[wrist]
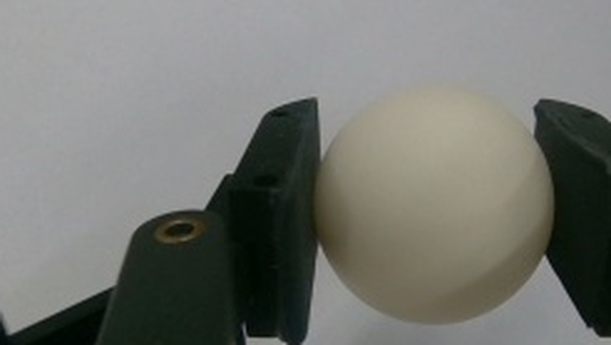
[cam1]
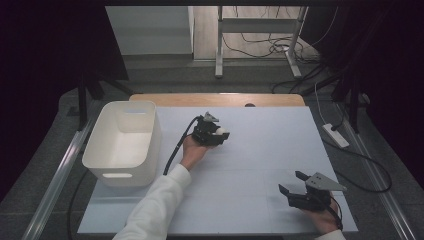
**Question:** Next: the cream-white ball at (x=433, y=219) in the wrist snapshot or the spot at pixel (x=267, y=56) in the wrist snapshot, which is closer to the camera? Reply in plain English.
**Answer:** Of the spot at pixel (x=267, y=56) in the wrist snapshot and the cream-white ball at (x=433, y=219) in the wrist snapshot, the one nearer the lens is the cream-white ball at (x=433, y=219) in the wrist snapshot.

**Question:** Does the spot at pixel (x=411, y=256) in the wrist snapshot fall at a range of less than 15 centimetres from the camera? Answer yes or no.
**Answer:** Yes.

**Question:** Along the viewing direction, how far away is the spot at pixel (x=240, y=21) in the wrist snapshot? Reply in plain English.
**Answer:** The picture puts the spot at pixel (x=240, y=21) in the wrist snapshot at a depth of 22.3 centimetres.

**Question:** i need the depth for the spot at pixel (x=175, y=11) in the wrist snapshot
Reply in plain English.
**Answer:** From where the picture was taken, the spot at pixel (x=175, y=11) in the wrist snapshot is about 22.6 centimetres away.

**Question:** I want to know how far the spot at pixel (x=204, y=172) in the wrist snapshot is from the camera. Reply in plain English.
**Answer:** The spot at pixel (x=204, y=172) in the wrist snapshot lies at roughly 18.4 centimetres from the camera.

